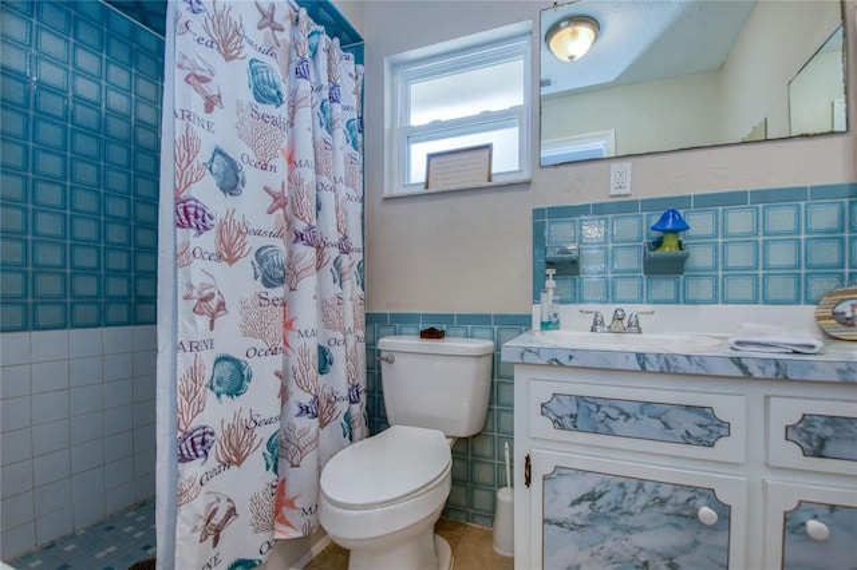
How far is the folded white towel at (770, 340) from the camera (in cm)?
87.5
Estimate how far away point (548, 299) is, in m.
1.39
